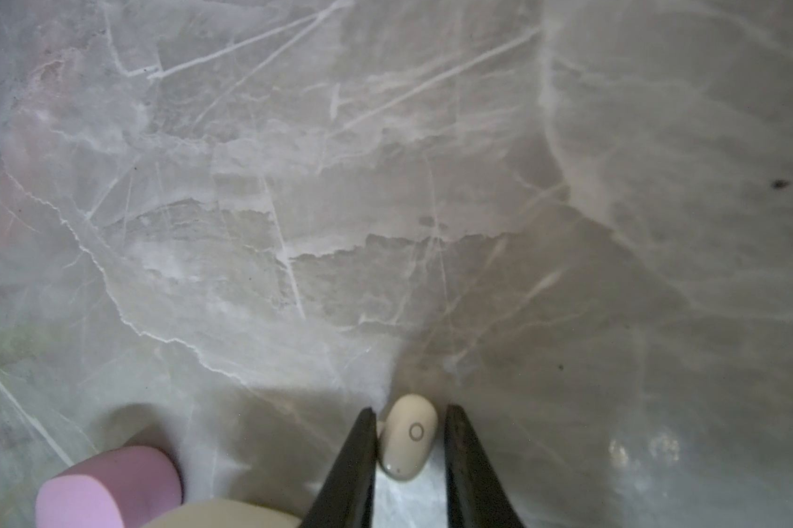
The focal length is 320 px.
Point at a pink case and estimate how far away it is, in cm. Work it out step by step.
Position in the image: (120, 488)
Opposite edges: (41, 487), (180, 487)
Apparent span = 180 − 41 = 139 px
Actual span ≈ 5.4 cm
Distance from the camera = focal length × actual span ÷ apparent span = 320 × 5.4 ÷ 139 = 12.4 cm
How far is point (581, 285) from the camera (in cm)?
8.5
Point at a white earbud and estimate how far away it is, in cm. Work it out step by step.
Position in the image: (411, 424)
Opposite edges: (381, 428), (431, 445)
Apparent span = √((431 − 381)² + (445 − 428)²) = 53 px
Actual span ≈ 1.5 cm
Distance from the camera = focal length × actual span ÷ apparent span = 320 × 1.5 ÷ 53 = 9.1 cm
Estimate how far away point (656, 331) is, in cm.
8.0
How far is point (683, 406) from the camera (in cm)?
7.9
